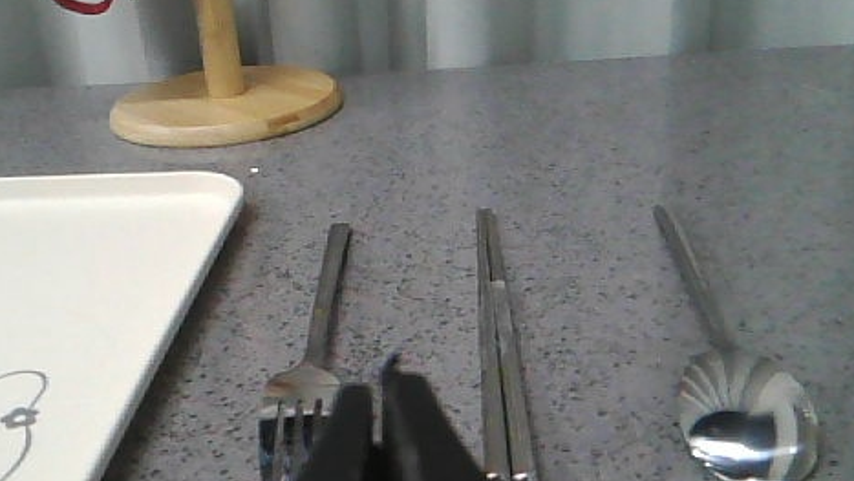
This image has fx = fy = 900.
**Left or right: where is the spoon at (748, 421) relative to the jaws? Answer in a sentence.**
To line up with the spoon at (748, 421), the gripper must shift right.

**How far forward, along the gripper's axis, is the silver fork at (297, 395) from the tips of the jaws (meters)? Answer in a sentence.**
In the gripper's forward direction, the gap from the tips to the silver fork at (297, 395) measures 0.133 metres.

**Tell me the sideways offset of the silver fork at (297, 395) relative to the end effector. Report lengths in meters. Answer in a sentence.**
Seen from the wrist camera, the silver fork at (297, 395) is offset from the fingertips by 0.025 metres to the left.

